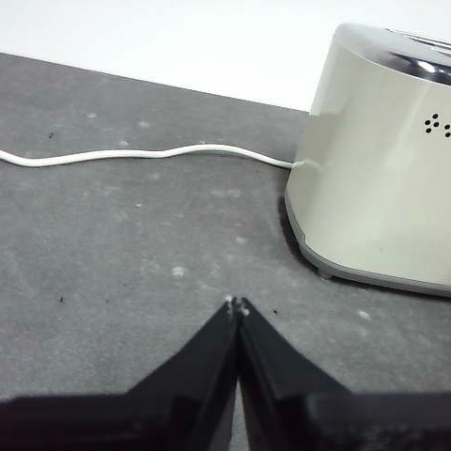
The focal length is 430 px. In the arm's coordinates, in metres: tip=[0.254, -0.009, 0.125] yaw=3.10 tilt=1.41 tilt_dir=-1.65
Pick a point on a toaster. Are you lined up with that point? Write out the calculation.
Toaster: at (399, 179)
Going straight down, the gripper lands: below the image
Offset right in the image ≈ 0.117 m
Offset up in the image ≈ 0.173 m
Image right, in the arm's axes = (cos(yaw), sin(yaw)) = (cos(3.10), sin(3.10)) = (-0.999, 0.042)
Image up, in the arm's axes = (-sin(yaw), cos(yaw)) = (-0.042, -0.999)
Move = offset right × image right + offset up × image up = 0.117 × (-0.999, 0.042) + 0.173 × (-0.042, -0.999) = (-0.124, -0.168) m
Target = tip + move = (0.254, -0.009) + (-0.124, -0.168) = (0.130, -0.177) m
Distance to move = √((-0.124)² + (-0.168)²) = 0.209 m
Lined up (within 0.02 m)? 0.209 ≥ 0.02, so no
